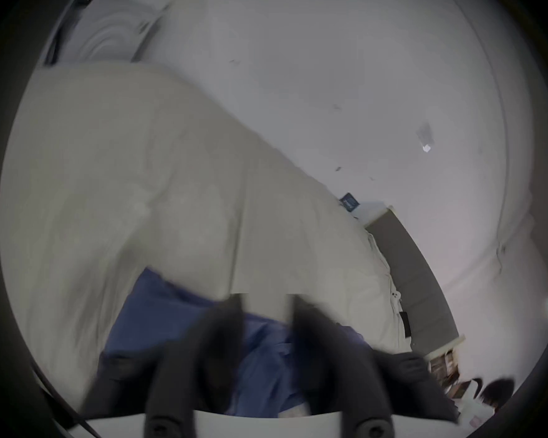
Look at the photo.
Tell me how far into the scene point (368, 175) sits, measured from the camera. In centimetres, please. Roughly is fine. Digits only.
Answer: 124
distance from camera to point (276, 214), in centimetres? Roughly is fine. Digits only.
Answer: 53
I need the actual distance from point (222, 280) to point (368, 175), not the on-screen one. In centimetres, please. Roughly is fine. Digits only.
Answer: 136
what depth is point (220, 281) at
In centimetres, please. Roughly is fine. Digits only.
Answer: 25
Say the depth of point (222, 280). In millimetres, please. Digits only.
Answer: 253
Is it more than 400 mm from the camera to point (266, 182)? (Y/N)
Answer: Y
